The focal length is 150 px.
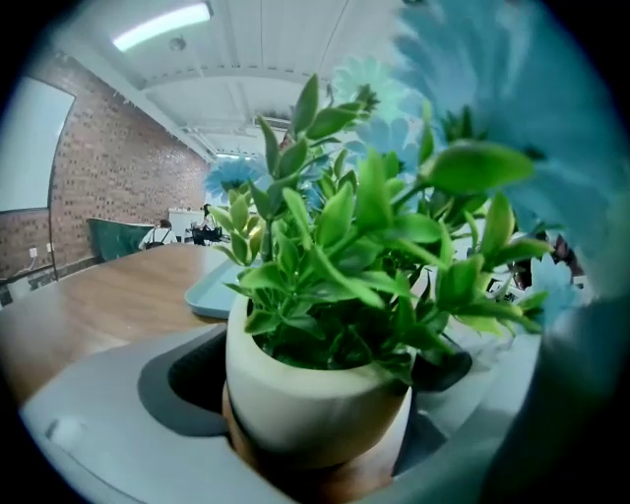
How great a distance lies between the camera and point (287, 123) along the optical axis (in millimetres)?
2206

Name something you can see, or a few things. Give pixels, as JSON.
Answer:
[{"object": "cream pot", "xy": [315, 395]}]
